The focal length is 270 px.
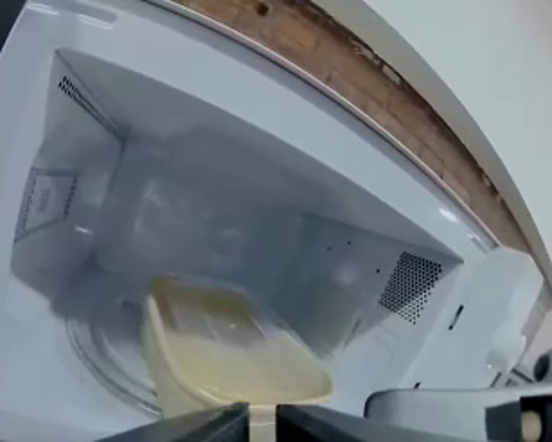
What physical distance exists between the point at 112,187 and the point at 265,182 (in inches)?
8.09

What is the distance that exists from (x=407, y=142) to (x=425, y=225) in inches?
27.10

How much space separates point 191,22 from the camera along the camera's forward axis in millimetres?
99

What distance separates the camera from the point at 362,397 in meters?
0.22

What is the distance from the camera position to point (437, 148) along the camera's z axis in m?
0.81

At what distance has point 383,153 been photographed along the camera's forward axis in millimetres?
145

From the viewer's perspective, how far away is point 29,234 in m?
0.17

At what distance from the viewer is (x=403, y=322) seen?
221 mm

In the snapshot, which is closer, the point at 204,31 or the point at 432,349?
the point at 204,31

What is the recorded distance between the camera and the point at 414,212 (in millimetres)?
162

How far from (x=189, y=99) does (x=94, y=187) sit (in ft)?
0.82

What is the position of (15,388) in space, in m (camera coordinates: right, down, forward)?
(-0.142, 0.085, 0.091)

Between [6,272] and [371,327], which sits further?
[371,327]

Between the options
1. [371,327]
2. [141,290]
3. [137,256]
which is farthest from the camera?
[137,256]

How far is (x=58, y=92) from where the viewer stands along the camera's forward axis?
0.326 feet

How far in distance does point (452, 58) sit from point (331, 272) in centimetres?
67.8

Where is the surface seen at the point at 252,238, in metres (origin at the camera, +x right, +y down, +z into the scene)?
(-0.035, 0.025, 0.412)

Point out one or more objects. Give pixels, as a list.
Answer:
- glass turntable (97,353)
- pale yellow food container (223,353)
